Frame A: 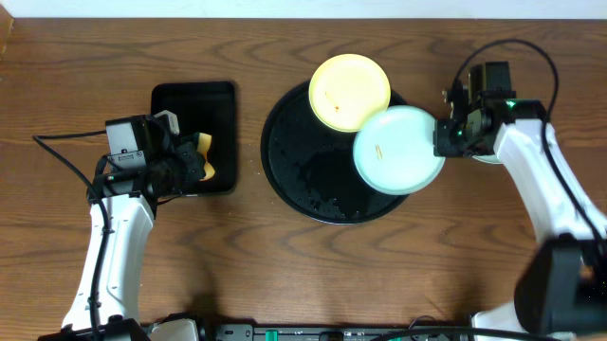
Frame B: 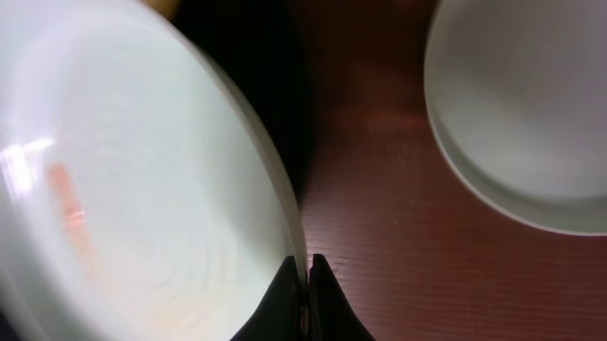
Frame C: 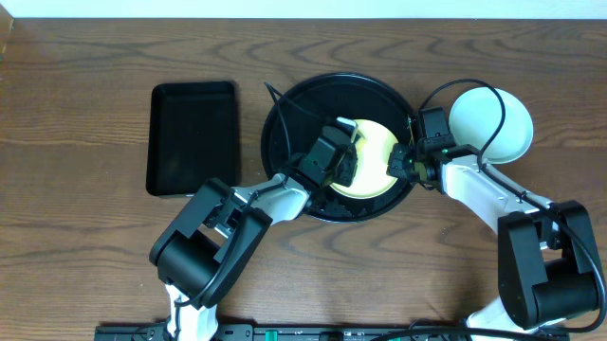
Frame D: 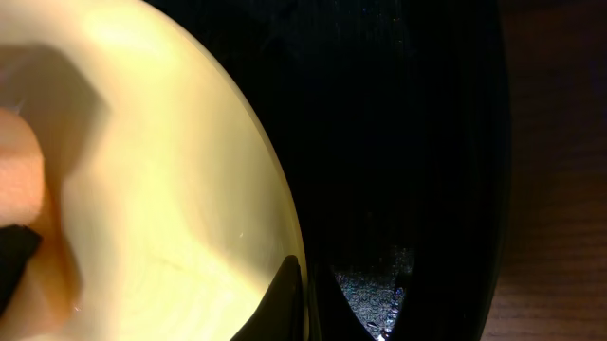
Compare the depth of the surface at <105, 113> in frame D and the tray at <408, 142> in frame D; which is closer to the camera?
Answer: the tray at <408, 142> in frame D
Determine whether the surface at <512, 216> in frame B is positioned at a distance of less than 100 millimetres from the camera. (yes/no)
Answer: no
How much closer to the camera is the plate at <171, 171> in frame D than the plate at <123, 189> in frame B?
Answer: 23 millimetres
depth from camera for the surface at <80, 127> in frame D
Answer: approx. 124 millimetres
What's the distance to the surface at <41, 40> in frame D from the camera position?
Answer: approx. 118 millimetres
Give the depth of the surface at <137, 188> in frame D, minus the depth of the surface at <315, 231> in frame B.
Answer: -93 millimetres
